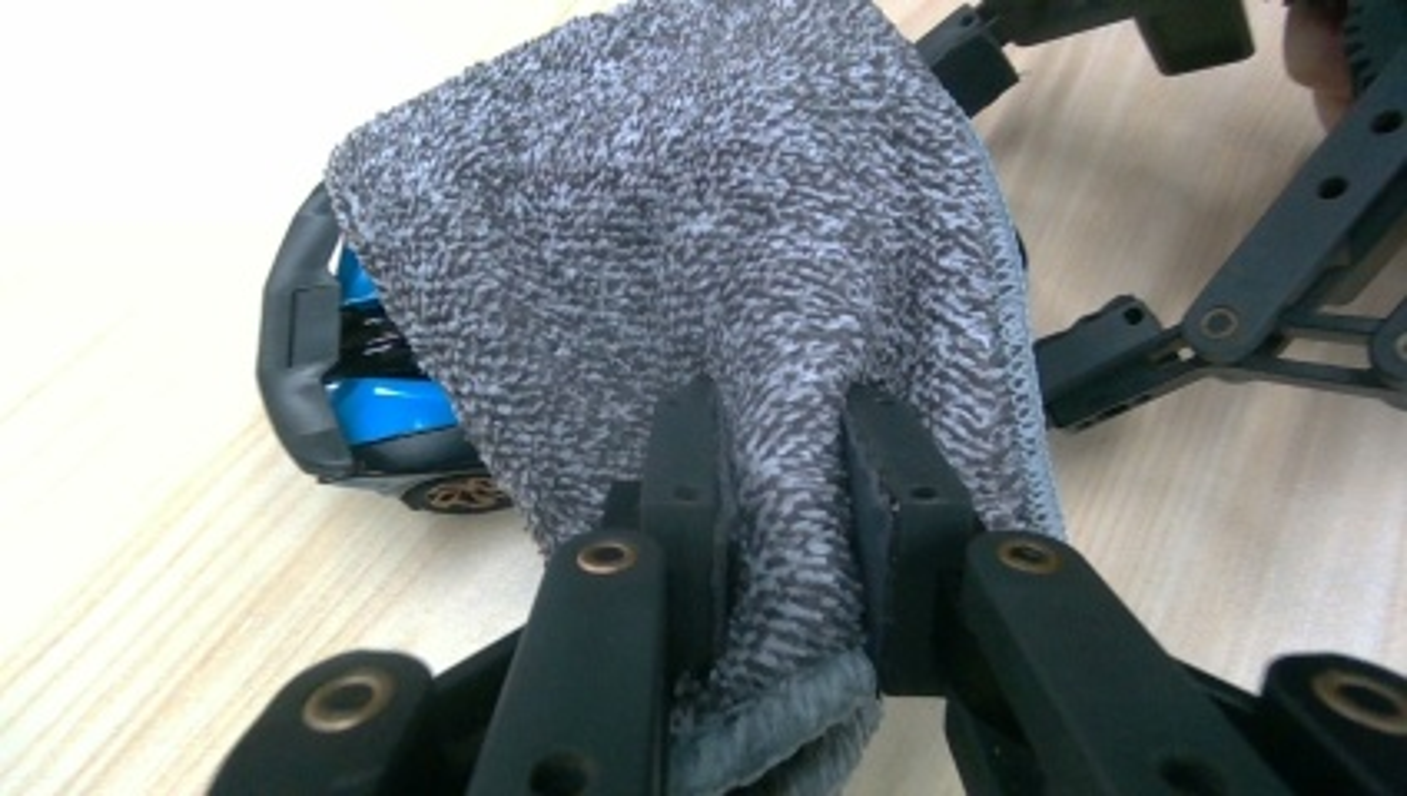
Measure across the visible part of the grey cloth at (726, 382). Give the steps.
Actual size ~ 8.0 cm
Opposite edges: (521, 504), (1006, 217)
Apparent size = sqrt((1006 - 521)**2 + (504 - 217)**2) = 564 px
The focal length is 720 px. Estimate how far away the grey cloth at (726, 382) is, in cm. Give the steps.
Distance = focal length * actual size / apparent size = 720 * 8.0 / 564 = 10.2 cm
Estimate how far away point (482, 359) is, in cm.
10.5
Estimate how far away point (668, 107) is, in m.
0.120
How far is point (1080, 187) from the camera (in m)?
0.180
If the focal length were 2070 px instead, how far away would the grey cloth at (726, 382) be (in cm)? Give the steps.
Distance = focal length * actual size / apparent size = 2070 * 8.0 / 564 = 29.4 cm
